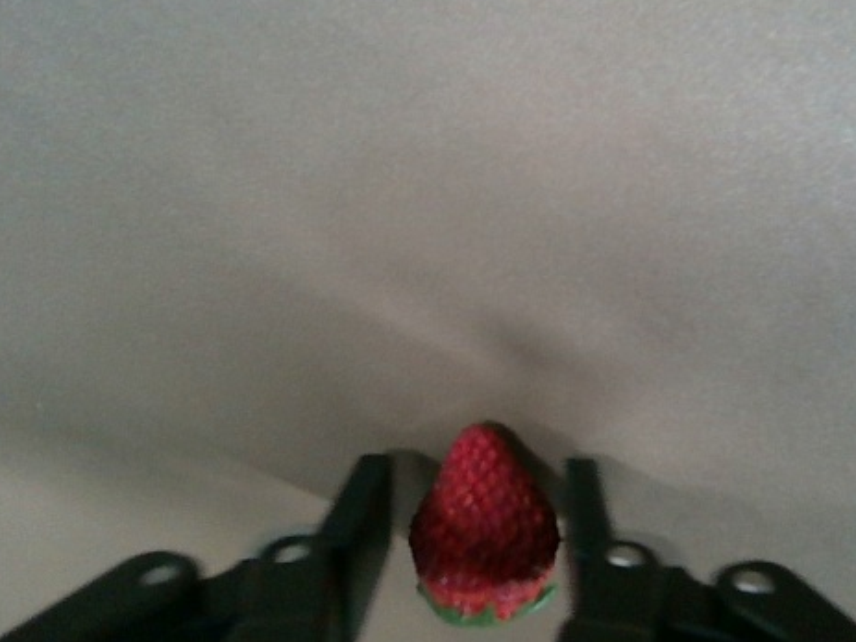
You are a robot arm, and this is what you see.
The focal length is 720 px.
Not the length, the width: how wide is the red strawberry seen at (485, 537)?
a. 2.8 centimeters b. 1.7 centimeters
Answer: a. 2.8 centimeters
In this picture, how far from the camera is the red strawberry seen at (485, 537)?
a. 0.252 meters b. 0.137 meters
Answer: b. 0.137 meters
